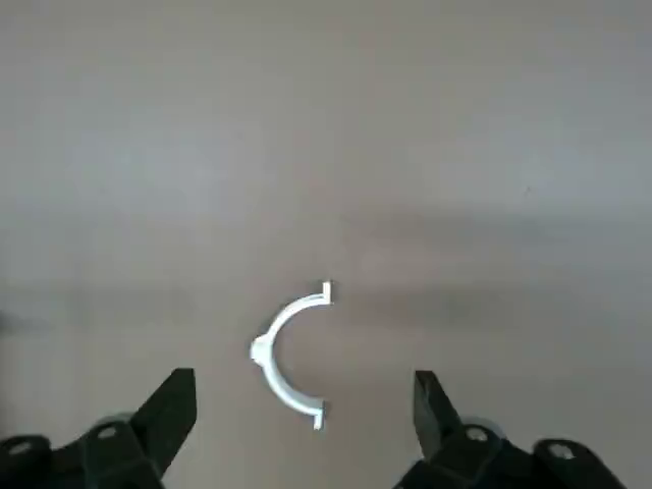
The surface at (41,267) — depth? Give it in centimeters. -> 38.2 centimeters
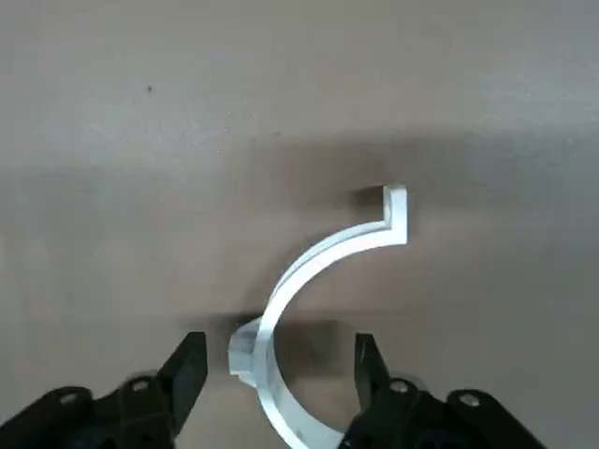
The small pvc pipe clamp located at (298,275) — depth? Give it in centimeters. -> 13.9 centimeters
